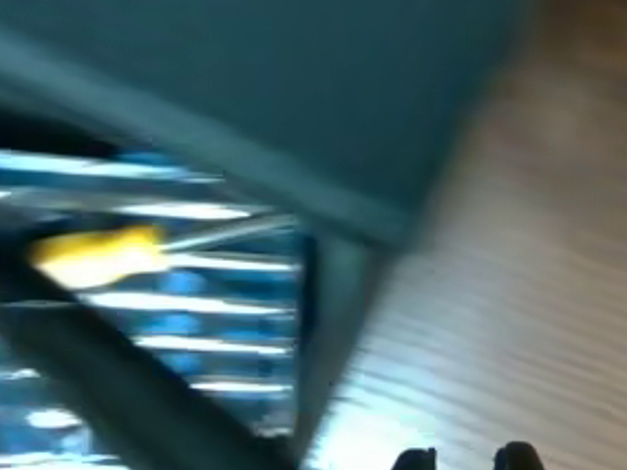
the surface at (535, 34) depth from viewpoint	156 mm
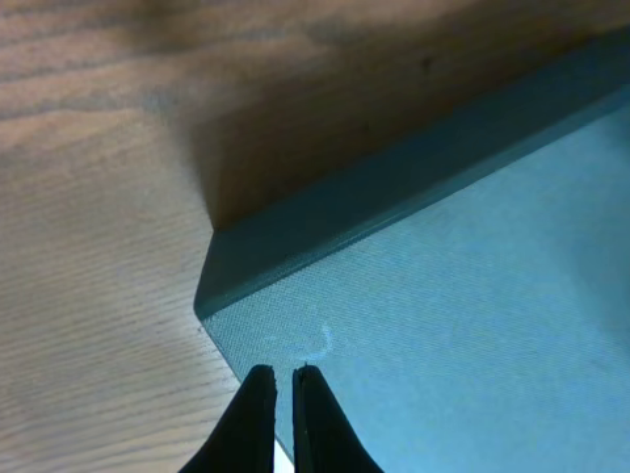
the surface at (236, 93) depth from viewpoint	188 mm
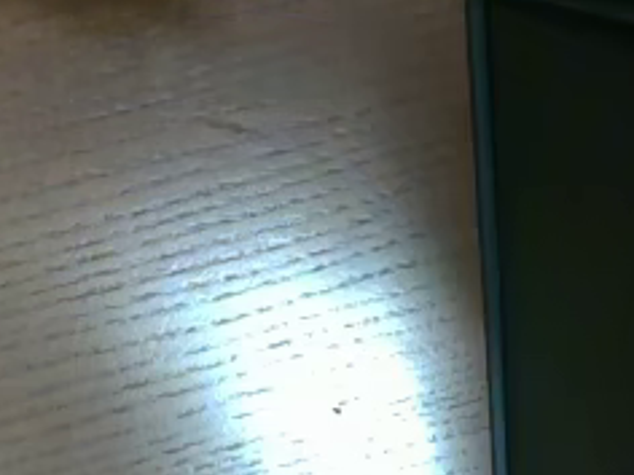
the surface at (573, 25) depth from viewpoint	122 mm
